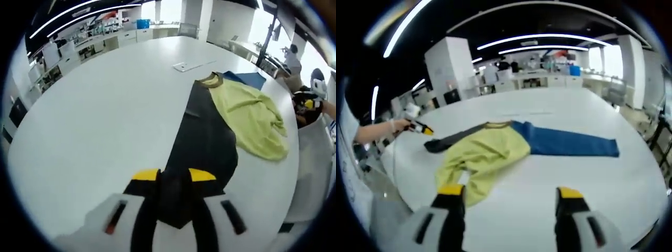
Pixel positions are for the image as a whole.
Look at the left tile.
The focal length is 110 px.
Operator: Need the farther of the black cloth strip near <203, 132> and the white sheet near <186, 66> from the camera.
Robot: The white sheet
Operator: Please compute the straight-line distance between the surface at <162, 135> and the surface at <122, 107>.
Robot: ~130 millimetres
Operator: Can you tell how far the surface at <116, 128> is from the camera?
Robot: ~219 millimetres
